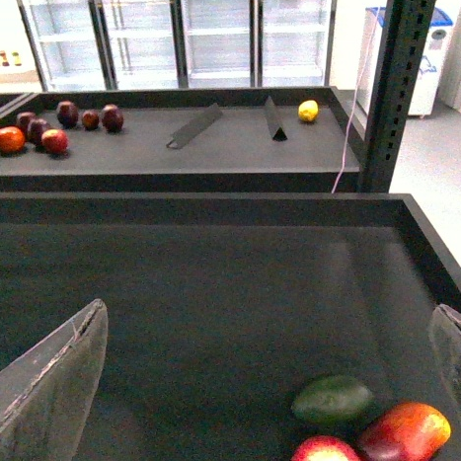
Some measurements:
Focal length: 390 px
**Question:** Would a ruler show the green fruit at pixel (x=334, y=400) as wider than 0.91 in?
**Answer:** Yep.

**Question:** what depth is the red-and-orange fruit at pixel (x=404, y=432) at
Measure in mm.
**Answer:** 415

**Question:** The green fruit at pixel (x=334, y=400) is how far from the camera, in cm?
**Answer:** 46

